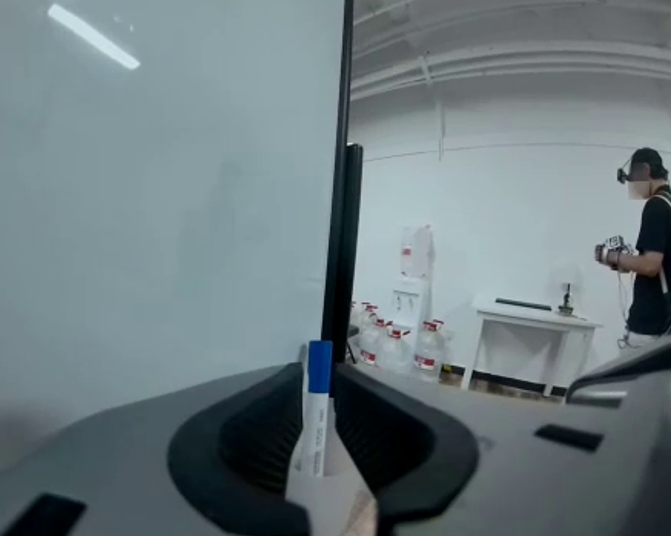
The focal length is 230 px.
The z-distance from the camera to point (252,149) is 108 millimeters.
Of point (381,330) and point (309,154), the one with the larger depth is point (381,330).
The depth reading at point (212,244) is 96 millimeters.
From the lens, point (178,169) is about 74 millimeters away.
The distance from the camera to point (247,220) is 114 millimeters.
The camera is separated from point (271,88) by 111 millimeters.
